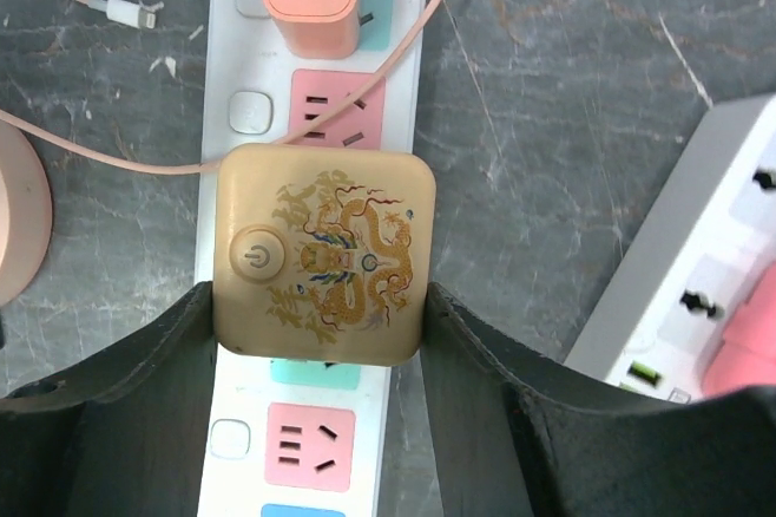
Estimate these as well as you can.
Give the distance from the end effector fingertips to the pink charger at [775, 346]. 15.4 centimeters
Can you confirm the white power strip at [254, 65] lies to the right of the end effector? no
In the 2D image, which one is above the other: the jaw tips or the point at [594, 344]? the jaw tips
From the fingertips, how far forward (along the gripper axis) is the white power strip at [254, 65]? 8.3 centimeters
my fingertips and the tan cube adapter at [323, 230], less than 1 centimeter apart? no
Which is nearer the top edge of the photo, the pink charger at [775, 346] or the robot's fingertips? the robot's fingertips
